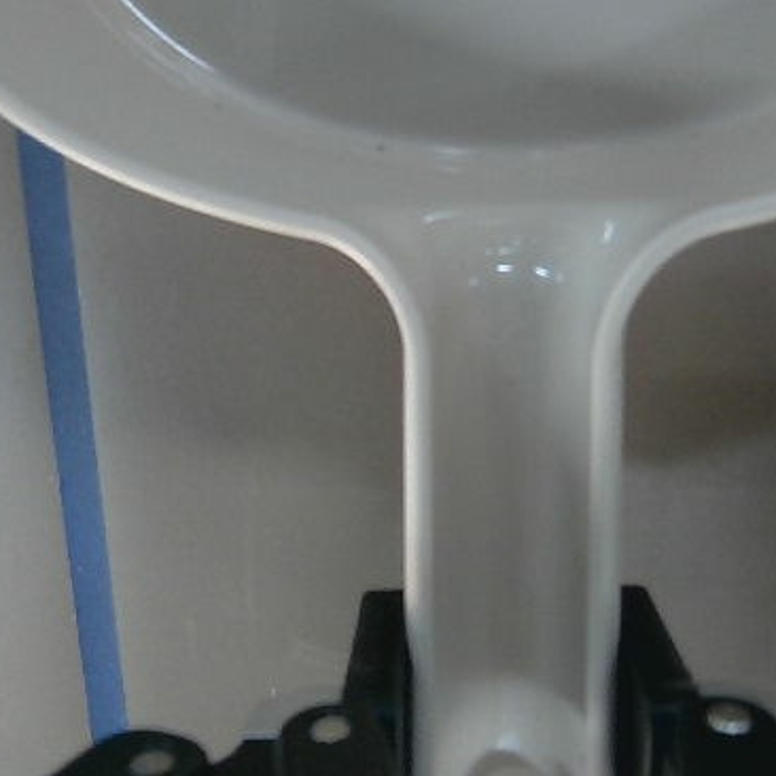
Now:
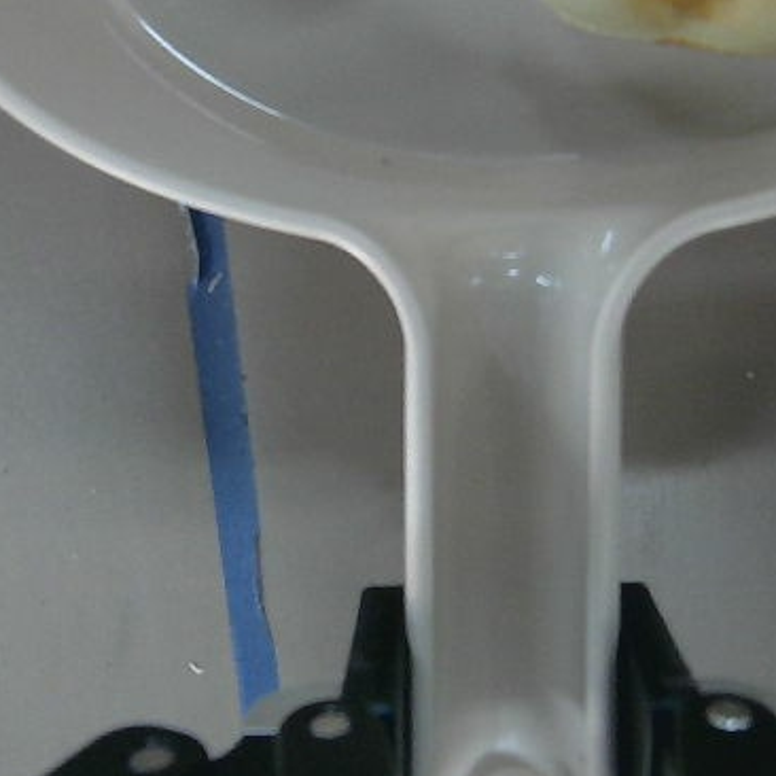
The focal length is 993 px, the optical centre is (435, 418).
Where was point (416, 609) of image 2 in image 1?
moved
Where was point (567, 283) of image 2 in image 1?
moved
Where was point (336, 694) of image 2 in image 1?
on the gripper
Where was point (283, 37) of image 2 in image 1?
out of view
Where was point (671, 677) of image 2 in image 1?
on the gripper
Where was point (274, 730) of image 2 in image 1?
on the gripper
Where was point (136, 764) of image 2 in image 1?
on the gripper
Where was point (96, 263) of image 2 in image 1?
out of view
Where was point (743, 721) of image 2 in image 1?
on the gripper
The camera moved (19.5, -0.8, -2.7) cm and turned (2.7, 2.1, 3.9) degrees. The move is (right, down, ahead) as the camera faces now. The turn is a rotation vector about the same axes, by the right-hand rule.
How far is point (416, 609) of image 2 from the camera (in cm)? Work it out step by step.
Match in image 1: it moved, so can't triangulate
Depth ≈ 14.5 cm
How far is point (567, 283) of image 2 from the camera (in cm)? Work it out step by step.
Match in image 1: it moved, so can't triangulate
Depth ≈ 14.7 cm
